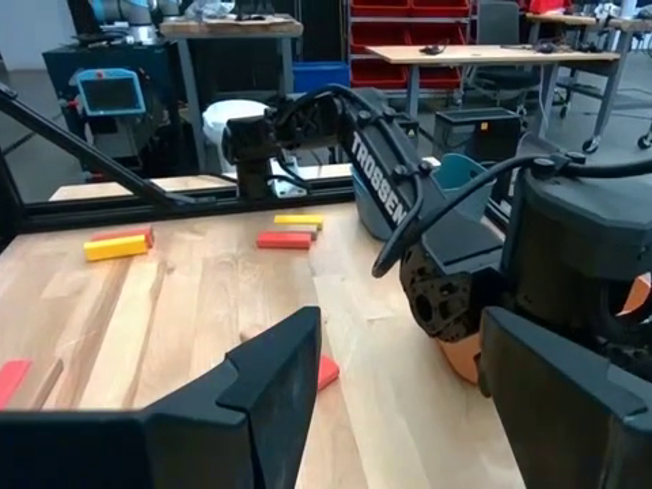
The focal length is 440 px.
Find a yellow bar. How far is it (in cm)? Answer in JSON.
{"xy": [121, 246], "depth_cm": 59.0}
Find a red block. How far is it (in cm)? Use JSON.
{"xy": [272, 239], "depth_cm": 62.2}
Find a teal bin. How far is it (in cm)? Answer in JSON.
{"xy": [459, 169], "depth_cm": 73.1}
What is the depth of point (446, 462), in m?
0.345
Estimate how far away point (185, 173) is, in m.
2.933
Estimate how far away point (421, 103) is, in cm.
413.6
